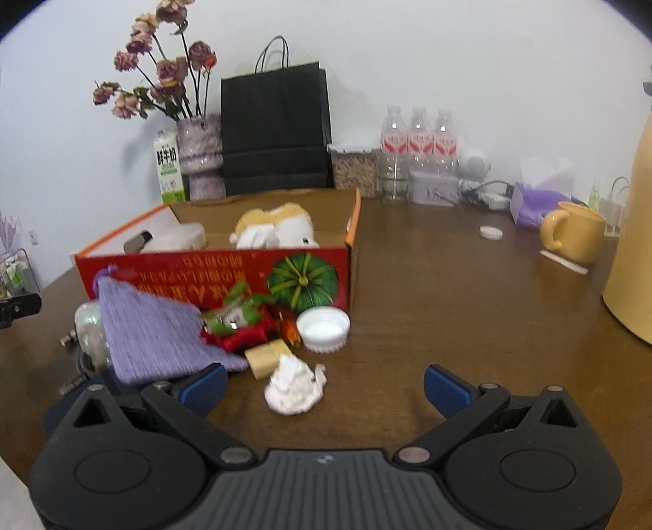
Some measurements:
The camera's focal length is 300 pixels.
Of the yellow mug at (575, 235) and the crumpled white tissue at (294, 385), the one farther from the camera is the yellow mug.
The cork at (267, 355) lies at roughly 21.6 centimetres from the camera.
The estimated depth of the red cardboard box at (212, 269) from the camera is 25.2 centimetres.
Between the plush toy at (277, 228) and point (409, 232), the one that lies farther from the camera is point (409, 232).
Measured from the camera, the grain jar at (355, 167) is 63.6 centimetres away.
